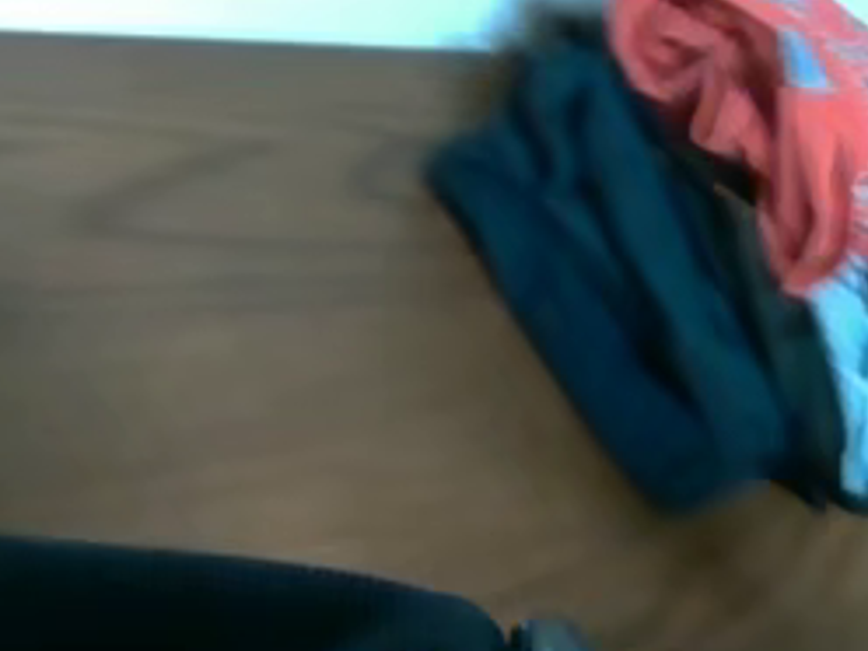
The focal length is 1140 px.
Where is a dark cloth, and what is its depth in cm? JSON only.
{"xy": [586, 218], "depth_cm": 53.4}
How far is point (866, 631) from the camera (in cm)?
54.5
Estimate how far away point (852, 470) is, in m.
0.501
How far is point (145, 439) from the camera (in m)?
0.425
